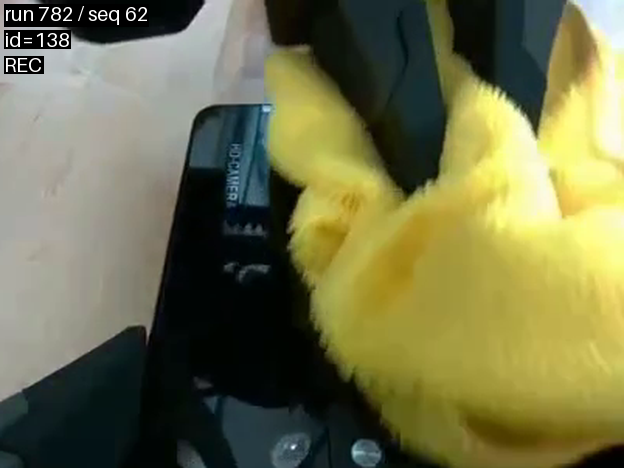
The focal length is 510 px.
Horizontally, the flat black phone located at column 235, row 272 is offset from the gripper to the left.
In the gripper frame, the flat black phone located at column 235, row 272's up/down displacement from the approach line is 1.3 cm up.
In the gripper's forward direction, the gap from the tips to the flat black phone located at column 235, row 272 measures 1.6 cm.
